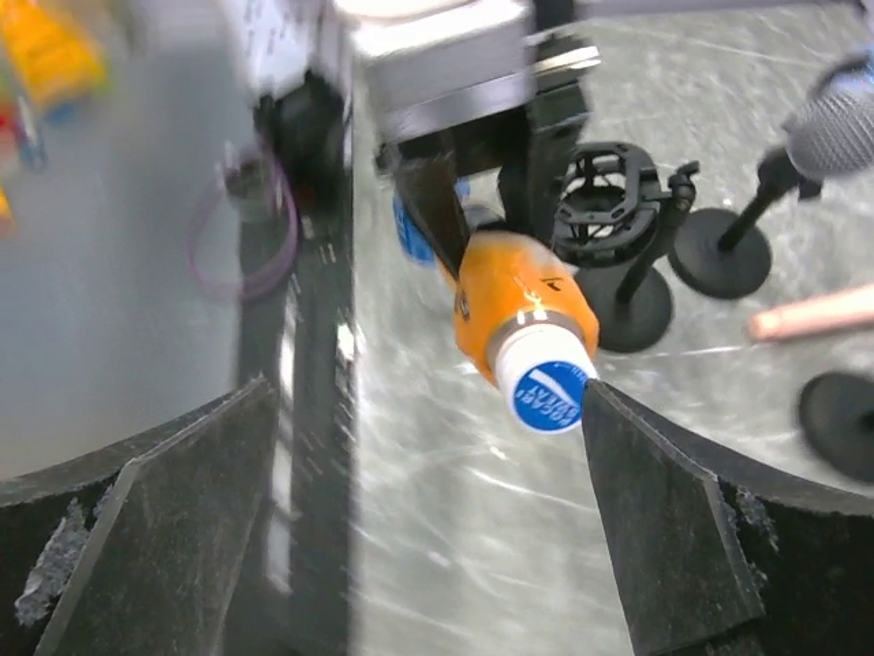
<question>Give three numbers, x, y, z, in inches: the position of the orange bottle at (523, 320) relative to the camera, with axes x forward, y left, z up.</question>
<answer>[7.0, -1.0, 0.1]</answer>
<question>Write the position of the blue label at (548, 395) relative to the camera as x, y, z, in inches, using the axes x forward, y left, z up.</question>
<answer>[6.2, -1.2, -0.8]</answer>
